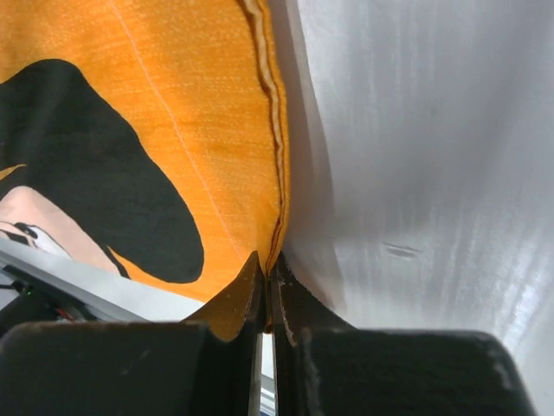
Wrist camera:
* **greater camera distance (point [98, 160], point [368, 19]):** point [98, 160]
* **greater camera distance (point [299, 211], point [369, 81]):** point [299, 211]
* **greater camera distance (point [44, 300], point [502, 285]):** point [44, 300]
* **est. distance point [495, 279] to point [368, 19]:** 8 cm
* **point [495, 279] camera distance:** 10 cm
